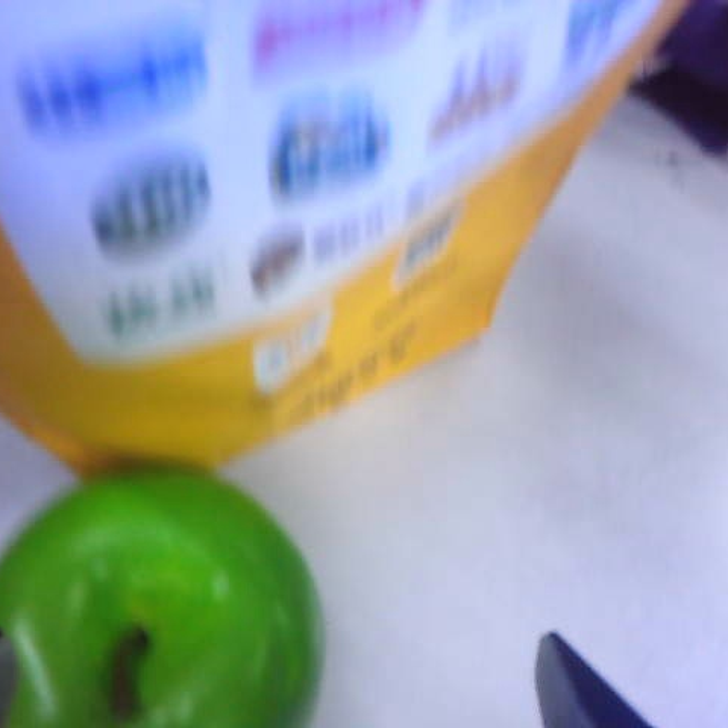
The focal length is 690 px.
Query: How far would the fingers have to move in a straight line to touch the green apple? [mm]
Result: Around 56 millimetres, I'd say.
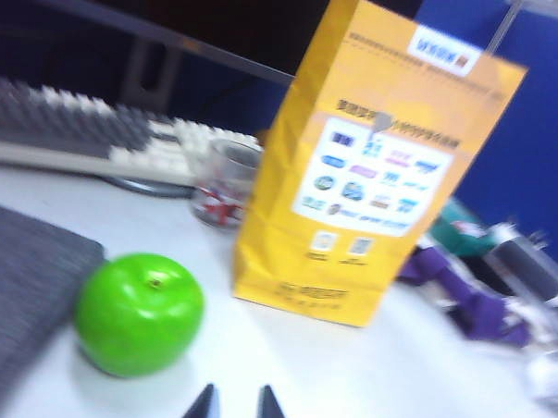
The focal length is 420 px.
Query: How far would the fingers have to move in a straight line to touch the green apple? [mm]
Result: Around 172 millimetres, I'd say.
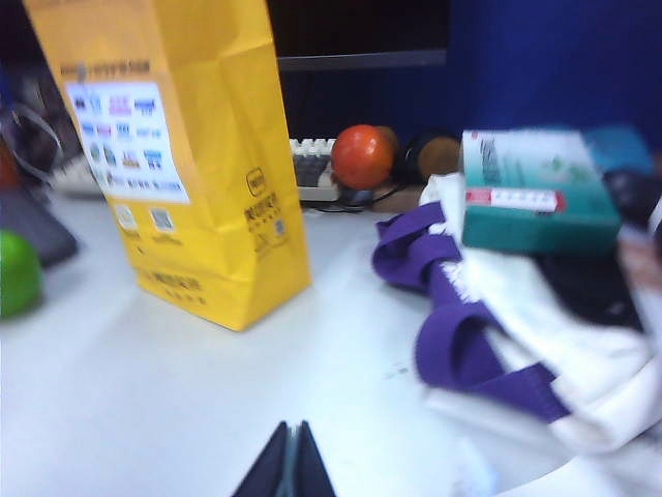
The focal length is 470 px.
Query: How far would the fingers have to move in a straight line to touch the yellow paper bag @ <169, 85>? [mm]
Result: Around 269 millimetres, I'd say.
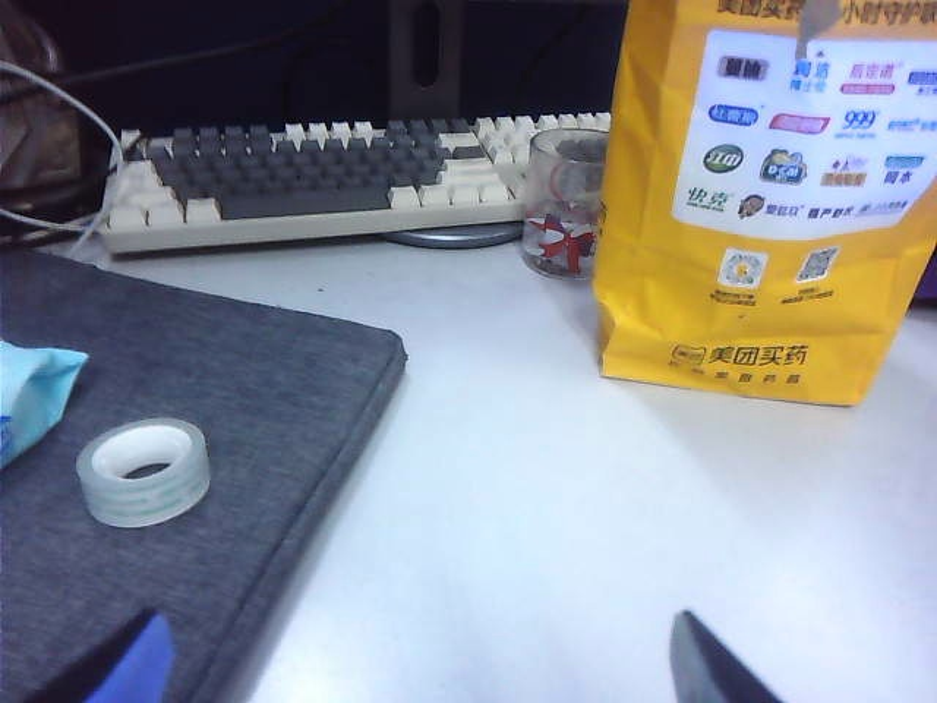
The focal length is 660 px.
Query: How far would the fingers have to move in a straight line to touch the bag @ <766, 245>? [mm]
Result: Around 286 millimetres, I'd say.
